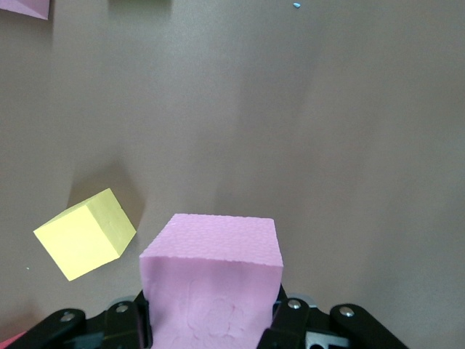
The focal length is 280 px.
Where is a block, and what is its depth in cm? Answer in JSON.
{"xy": [212, 268], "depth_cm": 11.4}
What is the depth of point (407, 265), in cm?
36.5
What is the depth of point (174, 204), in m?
0.33
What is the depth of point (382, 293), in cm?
37.3
